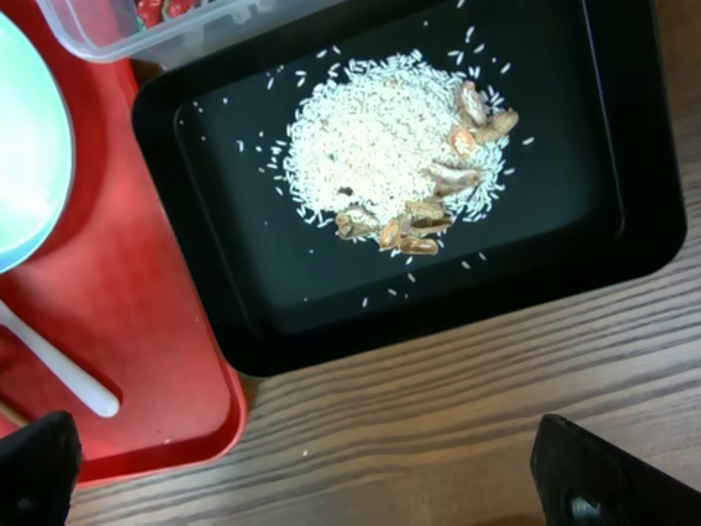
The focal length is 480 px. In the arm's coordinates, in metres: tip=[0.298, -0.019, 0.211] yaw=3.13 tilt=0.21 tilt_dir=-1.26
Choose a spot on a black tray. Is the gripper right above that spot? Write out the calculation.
Black tray: at (631, 219)
Spot straight below the gripper: (330, 239)
Error right in the picture ≈ 0.180 m
Error up in the picture ≈ 0.017 m
Picture right, in the arm's axes = (cos(yaw), sin(yaw)) = (cos(3.13), sin(3.13)) = (-1.000, 0.012)
Picture up, in the arm's axes = (-sin(yaw), cos(yaw)) = (-0.012, -1.000)
Move = error right * picture right + error up * picture up = 0.180 * (-1.000, 0.012) + 0.017 * (-0.012, -1.000) = (-0.180, -0.015) m
Target = tip + move = (0.298, -0.019) + (-0.180, -0.015) = (0.118, -0.034) m
Distance to move = sqrt((-0.180)^2 + (-0.015)^2) = 0.181 m
Lined up (within 0.02 m)? 0.181 >= 0.02, so no
